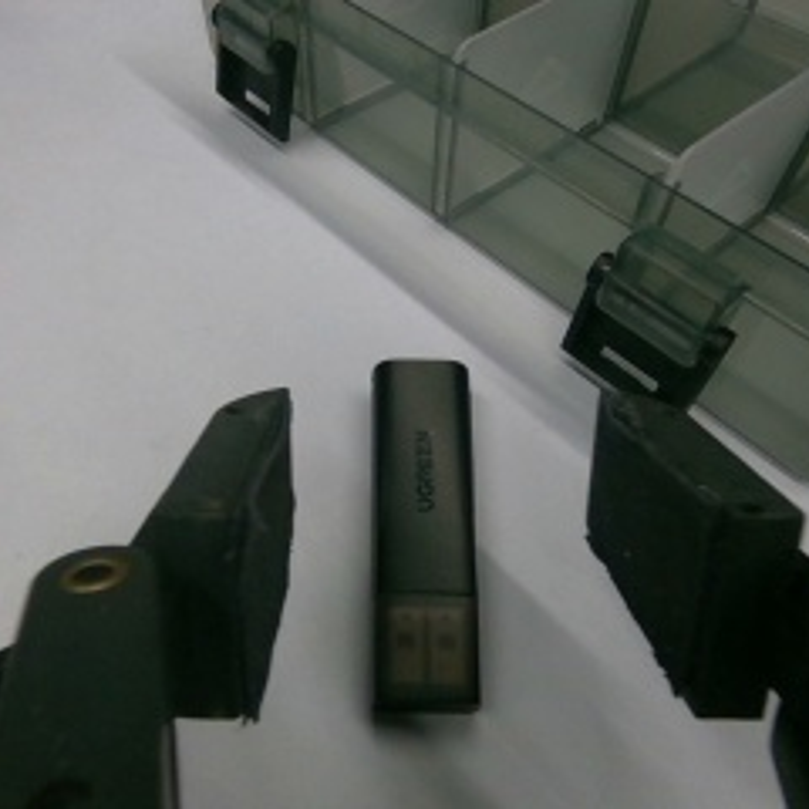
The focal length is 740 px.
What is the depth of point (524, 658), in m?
0.12
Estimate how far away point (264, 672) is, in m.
0.08
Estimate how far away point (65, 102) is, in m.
0.20
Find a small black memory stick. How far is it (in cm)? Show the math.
Pixel: (423, 537)
Edge pixels: (416, 361), (427, 711)
Size in the image = sqrt((427 - 416)^2 + (711 - 361)^2) = 350 px
True size: about 6.0 cm
Distance from the camera = focal length * true size / size in the image = 740 * 6.0 / 350 = 12.7 cm
